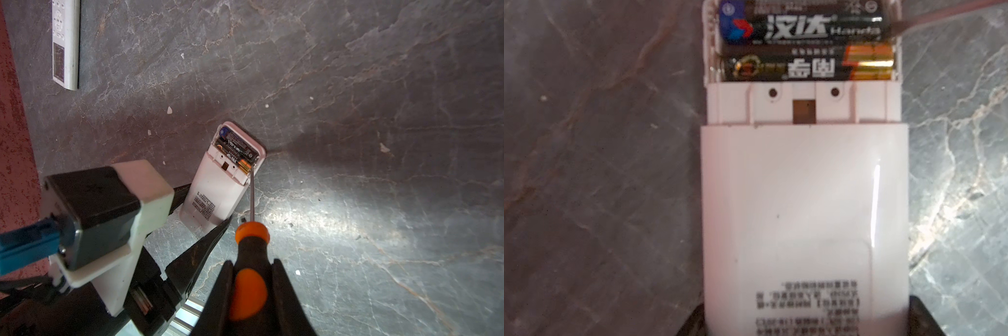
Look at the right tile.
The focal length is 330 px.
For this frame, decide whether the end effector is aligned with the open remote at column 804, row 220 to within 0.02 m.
no
